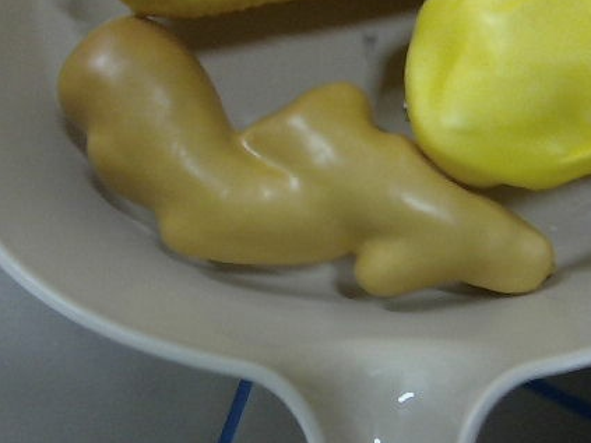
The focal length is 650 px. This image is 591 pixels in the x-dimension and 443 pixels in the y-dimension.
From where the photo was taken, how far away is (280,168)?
6.35 inches

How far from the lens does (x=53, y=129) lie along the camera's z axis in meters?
0.187

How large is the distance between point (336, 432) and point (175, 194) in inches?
2.80

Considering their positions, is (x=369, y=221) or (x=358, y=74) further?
(x=358, y=74)

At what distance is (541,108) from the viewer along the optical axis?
0.453ft

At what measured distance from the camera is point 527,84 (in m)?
0.137

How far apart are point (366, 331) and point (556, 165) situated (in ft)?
0.189

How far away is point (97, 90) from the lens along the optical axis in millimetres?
169

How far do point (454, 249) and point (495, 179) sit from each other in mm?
19

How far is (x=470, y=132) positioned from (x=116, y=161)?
0.088 metres

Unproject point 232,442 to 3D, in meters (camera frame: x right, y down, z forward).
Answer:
(-0.047, 0.166, 0.494)

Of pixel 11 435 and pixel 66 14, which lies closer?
pixel 66 14

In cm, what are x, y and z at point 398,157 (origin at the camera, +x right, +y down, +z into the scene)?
(2.5, -1.5, 15.5)

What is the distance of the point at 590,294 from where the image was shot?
5.75 inches

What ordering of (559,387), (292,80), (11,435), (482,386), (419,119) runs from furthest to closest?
(11,435)
(559,387)
(292,80)
(419,119)
(482,386)

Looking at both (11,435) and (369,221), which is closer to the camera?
(369,221)

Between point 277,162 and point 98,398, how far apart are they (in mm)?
439

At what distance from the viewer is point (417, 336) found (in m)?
0.147

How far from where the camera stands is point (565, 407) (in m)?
0.385

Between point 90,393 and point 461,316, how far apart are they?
456 mm

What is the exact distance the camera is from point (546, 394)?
388 millimetres

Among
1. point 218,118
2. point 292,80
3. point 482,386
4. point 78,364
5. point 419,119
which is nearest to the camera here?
point 482,386

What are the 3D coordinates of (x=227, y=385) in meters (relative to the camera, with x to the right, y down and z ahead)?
(-0.050, 0.121, 0.486)
